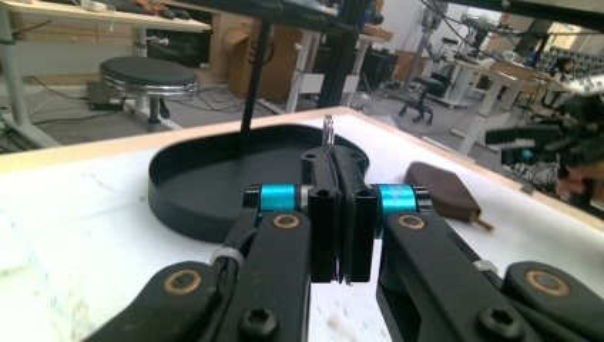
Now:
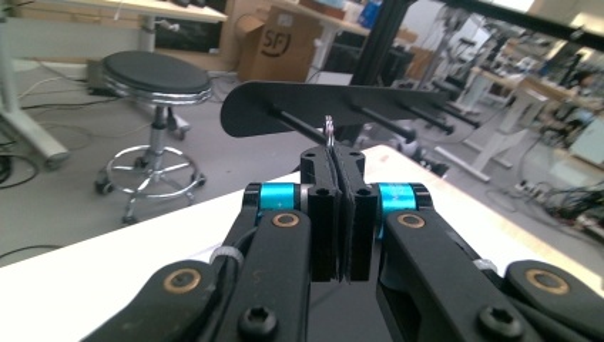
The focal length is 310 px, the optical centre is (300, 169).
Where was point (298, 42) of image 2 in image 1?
[281, 49]
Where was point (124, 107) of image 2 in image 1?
[123, 118]
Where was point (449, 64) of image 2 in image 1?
[435, 64]
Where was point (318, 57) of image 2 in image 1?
[300, 60]
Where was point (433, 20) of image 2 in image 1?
[412, 21]
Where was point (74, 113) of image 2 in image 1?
[78, 125]
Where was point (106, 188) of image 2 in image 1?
hidden
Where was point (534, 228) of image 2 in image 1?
hidden
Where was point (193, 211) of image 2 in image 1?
[174, 131]
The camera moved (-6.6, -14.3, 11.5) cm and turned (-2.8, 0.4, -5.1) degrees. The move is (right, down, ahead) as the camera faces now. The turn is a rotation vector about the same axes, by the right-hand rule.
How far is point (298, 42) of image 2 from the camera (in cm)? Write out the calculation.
Same point in image 1: (281, 49)
Lens distortion: small
Without the rotation = (281, 49) rotated by (2.8, -0.4, 5.1) degrees = (290, 30)
Shift in y = 30 − 42 = -12 px
Pixels from centre = 30 − 169 = -139 px
Depth = (focal length × move down − pixels from centre × move ahead) / shift = (310 × (-14.3) − (-139) × 11.5) / (-12) = (-4433 − (-1598.5)) / (-12) = -2834.5 / (-12) = 236.2 cm
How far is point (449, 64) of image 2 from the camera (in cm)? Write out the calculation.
Same point in image 1: (435, 64)
Lens distortion: small
Without the rotation = (435, 64) rotated by (2.8, -0.4, 5.1) degrees = (444, 60)
Shift in x = 444 − 449 = -5 px, too small to triangulate
Estimated depth ≈ 402.0 cm
